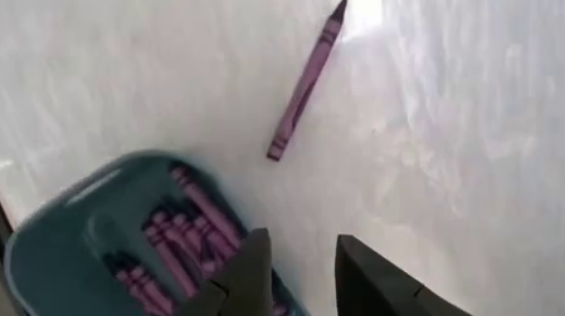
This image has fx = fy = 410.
Pixel (x=167, y=289) — depth?
(1) 23.1 centimetres
(2) 44.2 centimetres
(3) 12.1 centimetres
(4) 84.4 centimetres
=> 1
I want to know how far pixel (x=122, y=67) is from the camera.
(1) 11.3 centimetres
(2) 42.8 centimetres
(3) 22.0 centimetres
(4) 83.3 centimetres
=> 3
the depth at the dark teal bin at (x=92, y=257)?
(1) 22.5 centimetres
(2) 10.7 centimetres
=> 1
What's the depth to pixel (x=466, y=197)?
(1) 24.5 centimetres
(2) 48.9 centimetres
=> 1
What's the camera's distance to pixel (x=159, y=284)?
(1) 22.9 centimetres
(2) 10.8 centimetres
(3) 5.1 centimetres
=> 1
Checking: how far is the dark teal bin at (x=92, y=257) from pixel (x=27, y=8)?
(1) 13.9 centimetres
(2) 5.4 centimetres
(3) 8.7 centimetres
=> 1
What's the z-distance of pixel (x=27, y=8) from the camera?
(1) 21.3 centimetres
(2) 46.5 centimetres
=> 1
